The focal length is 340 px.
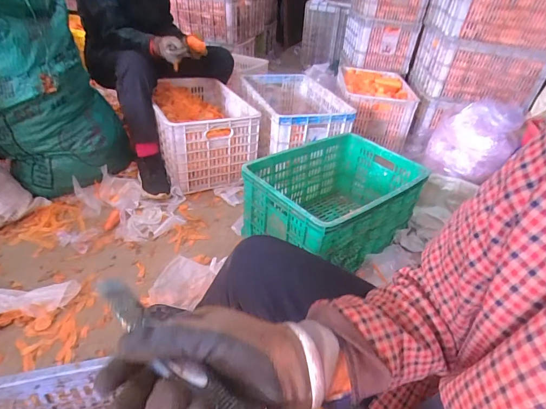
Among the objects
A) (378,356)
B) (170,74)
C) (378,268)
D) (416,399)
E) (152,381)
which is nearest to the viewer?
(152,381)

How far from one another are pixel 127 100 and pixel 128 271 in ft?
1.912

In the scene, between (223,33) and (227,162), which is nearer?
(227,162)

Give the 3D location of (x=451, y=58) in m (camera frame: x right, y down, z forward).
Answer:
(0.788, -0.645, 1.456)

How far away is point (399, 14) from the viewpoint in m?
1.742

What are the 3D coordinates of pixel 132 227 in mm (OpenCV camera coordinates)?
(-441, 72, 1094)

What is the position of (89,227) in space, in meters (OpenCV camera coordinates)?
(-0.566, 0.073, 1.080)

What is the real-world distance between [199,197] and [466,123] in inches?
38.16

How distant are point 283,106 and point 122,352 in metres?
1.676

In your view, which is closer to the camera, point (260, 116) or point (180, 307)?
point (180, 307)

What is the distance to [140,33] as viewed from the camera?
51.53 inches

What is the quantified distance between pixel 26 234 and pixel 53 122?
13.83 inches

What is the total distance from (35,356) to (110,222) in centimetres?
43.8

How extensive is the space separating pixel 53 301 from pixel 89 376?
0.444 metres

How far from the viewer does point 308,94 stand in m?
1.640

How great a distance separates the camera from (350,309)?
0.293 metres

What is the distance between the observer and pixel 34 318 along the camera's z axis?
812 millimetres

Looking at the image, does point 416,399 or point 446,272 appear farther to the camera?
point 416,399

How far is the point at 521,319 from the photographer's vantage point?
0.210 m

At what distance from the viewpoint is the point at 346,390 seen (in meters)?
0.271

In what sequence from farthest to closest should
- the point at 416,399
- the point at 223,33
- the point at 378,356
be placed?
the point at 223,33
the point at 416,399
the point at 378,356

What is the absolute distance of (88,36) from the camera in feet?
4.622

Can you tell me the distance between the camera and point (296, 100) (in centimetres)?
178.4
